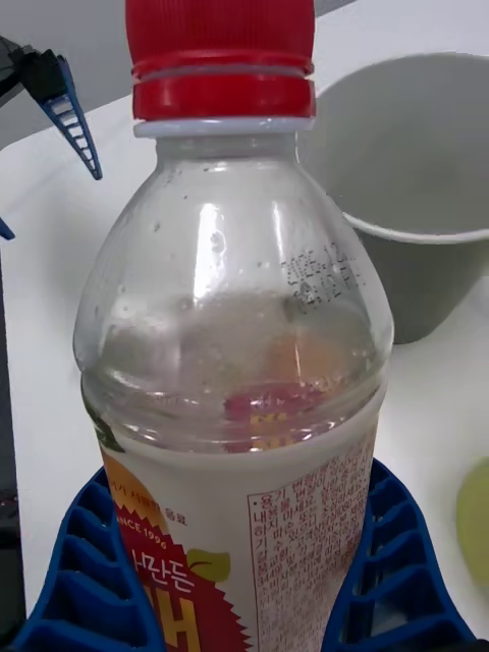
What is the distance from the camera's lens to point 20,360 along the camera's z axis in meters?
0.53

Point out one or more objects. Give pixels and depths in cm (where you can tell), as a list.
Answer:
- gray bin (413, 239): 25.9 cm
- bottle (239, 357)

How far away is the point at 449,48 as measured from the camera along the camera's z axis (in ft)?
2.26

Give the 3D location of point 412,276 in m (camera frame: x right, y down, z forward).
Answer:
(0.131, -0.040, 0.304)

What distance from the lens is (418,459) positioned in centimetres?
41.2

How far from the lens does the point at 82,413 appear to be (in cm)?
48.5

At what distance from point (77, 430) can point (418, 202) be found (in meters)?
0.49

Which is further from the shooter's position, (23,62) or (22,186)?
(22,186)

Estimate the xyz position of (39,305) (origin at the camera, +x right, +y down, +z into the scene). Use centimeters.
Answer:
(-28.7, -3.4, 56.9)

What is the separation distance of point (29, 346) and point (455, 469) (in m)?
0.54

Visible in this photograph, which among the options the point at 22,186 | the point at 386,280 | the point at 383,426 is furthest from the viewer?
the point at 22,186

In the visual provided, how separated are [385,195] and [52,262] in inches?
18.80

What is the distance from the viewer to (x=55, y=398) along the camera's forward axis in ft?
1.64

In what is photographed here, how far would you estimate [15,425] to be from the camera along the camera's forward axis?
1.614ft

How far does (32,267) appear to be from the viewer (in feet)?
1.98

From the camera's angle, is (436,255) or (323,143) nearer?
(436,255)

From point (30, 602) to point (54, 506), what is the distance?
0.293 ft

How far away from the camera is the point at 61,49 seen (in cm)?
73.8
